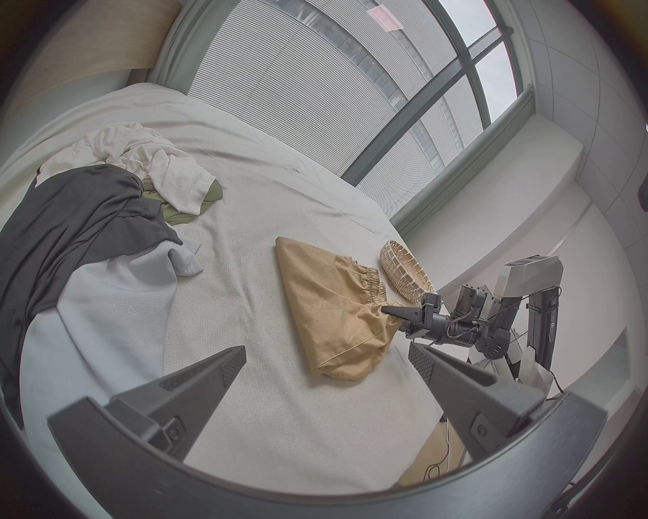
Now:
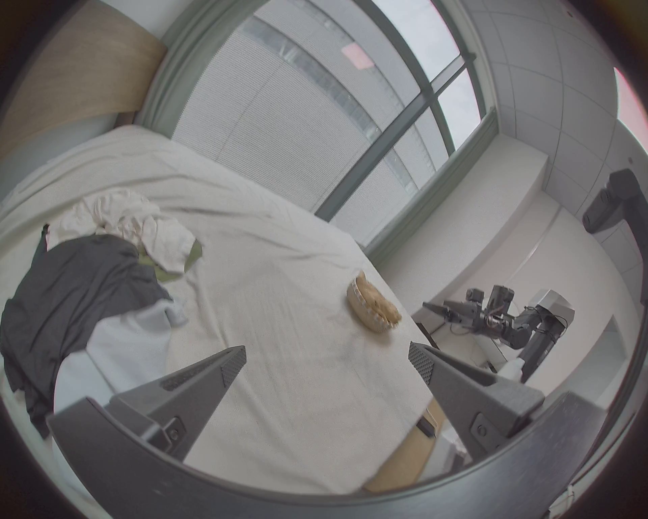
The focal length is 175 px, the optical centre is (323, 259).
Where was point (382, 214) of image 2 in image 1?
[409, 185]
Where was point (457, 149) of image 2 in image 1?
[490, 125]
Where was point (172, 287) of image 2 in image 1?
[183, 230]
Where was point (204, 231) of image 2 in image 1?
[225, 174]
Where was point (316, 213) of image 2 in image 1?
[341, 177]
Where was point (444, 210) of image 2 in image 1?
[473, 189]
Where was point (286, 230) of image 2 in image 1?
[313, 187]
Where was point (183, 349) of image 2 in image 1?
[192, 308]
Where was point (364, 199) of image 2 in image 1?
[392, 167]
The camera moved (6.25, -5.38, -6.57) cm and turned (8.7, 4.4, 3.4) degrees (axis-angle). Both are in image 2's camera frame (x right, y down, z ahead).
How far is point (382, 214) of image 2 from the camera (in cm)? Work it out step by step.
In image 1: (409, 185)
Lens distortion: too large to triangulate
Depth by eye ≈ 179.5 cm
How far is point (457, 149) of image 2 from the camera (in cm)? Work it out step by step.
In image 1: (490, 125)
Lens distortion: too large to triangulate
Depth by eye ≈ 152.8 cm
